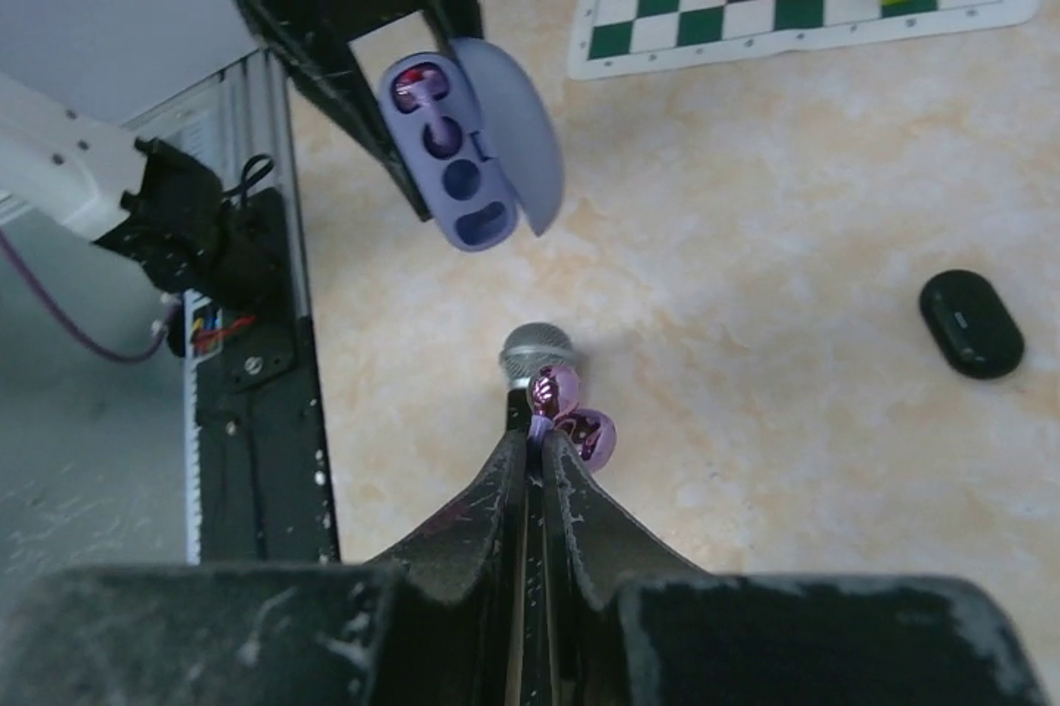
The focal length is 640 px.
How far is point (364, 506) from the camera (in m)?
0.460
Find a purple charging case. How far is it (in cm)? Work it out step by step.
Location: (486, 172)
Opposite edges: (435, 53), (517, 224)
Size in pixels = sqrt((517 - 435)^2 + (224 - 53)^2) = 190 px
Actual size ≈ 5.7 cm
Distance = focal length * actual size / size in pixels = 640 * 5.7 / 190 = 19.2 cm
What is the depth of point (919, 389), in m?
0.366
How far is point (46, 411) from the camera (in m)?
0.603
